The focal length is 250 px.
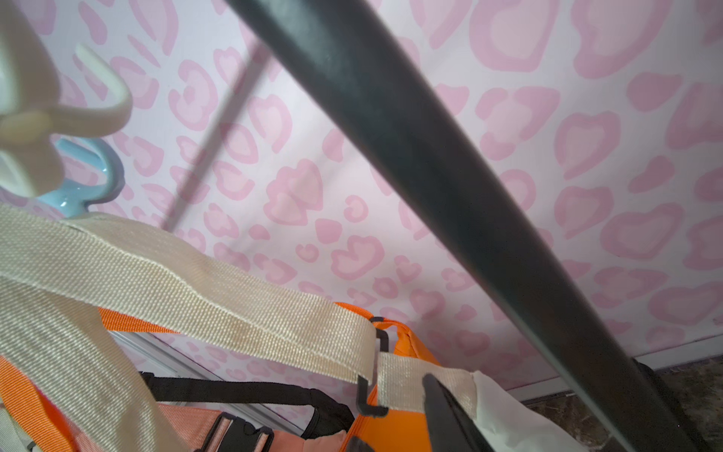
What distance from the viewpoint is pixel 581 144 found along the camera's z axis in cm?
22.5

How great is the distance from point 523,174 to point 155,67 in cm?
39.7

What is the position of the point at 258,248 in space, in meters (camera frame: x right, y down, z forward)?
(-0.144, 0.029, 0.361)

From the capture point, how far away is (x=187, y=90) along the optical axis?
276 millimetres

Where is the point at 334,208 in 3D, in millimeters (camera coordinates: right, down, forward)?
(-29, -20, 303)

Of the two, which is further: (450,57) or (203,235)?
(203,235)

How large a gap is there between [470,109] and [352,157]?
0.393ft

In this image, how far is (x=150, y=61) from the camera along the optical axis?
271 mm

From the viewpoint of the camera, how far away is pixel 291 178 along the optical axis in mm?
296

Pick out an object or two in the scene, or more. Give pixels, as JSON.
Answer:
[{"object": "strap", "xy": [196, 281]}]

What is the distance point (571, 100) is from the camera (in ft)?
0.694

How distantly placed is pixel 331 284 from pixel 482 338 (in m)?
0.221

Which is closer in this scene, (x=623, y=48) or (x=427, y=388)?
(x=427, y=388)

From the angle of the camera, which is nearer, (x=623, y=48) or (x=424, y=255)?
(x=623, y=48)

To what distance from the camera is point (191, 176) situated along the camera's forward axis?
1.075 feet

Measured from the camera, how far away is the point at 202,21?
24.3 centimetres

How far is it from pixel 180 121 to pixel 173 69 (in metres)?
0.051

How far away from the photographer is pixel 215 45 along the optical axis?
0.248 m
